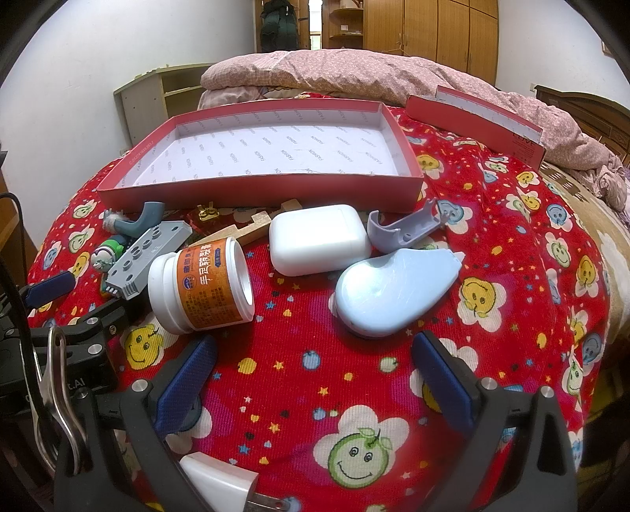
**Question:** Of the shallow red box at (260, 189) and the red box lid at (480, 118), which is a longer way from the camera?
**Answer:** the red box lid

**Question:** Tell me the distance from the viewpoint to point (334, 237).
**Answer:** ~4.9 inches

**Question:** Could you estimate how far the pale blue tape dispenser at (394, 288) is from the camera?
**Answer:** ~4.4 inches

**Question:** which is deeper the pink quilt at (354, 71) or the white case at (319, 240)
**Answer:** the pink quilt

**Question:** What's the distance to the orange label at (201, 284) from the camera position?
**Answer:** ~3.5 inches

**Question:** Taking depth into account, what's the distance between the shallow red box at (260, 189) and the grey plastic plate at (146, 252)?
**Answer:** ~3.3 inches

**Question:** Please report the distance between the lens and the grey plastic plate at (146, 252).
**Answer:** ~4.8 inches

